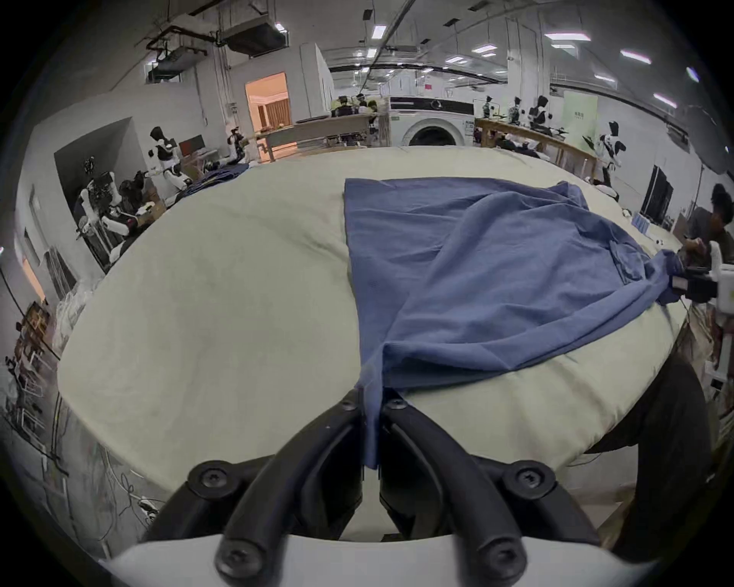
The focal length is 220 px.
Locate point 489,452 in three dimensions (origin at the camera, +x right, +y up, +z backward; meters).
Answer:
(0.085, -0.110, -0.109)

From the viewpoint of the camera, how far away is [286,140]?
1.18m

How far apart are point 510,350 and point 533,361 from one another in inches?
1.14

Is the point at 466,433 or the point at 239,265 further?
the point at 239,265

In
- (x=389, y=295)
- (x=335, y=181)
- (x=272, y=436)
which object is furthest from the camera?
(x=335, y=181)

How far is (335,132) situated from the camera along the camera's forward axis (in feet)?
3.94

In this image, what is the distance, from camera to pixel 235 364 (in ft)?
0.52

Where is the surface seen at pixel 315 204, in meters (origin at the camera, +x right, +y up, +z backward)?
(-0.091, 0.158, -0.356)

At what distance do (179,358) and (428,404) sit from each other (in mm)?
235

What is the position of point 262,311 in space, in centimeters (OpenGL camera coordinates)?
(-10.2, -1.6, -19.6)

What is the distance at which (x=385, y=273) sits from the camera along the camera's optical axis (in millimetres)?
214

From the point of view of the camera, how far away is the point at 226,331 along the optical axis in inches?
7.12

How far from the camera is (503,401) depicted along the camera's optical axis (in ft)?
0.44

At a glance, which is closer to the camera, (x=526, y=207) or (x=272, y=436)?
(x=272, y=436)

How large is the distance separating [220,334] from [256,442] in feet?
0.36

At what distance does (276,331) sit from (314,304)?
4.3cm

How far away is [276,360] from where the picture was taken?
0.16 metres

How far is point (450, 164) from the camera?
54.8 centimetres

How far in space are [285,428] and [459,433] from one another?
0.403 ft

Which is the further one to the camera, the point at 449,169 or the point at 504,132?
the point at 504,132

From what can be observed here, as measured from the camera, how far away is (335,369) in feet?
0.51

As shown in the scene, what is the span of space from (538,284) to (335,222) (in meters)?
0.28

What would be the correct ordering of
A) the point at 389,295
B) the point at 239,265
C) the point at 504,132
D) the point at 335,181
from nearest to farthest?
the point at 389,295
the point at 239,265
the point at 335,181
the point at 504,132
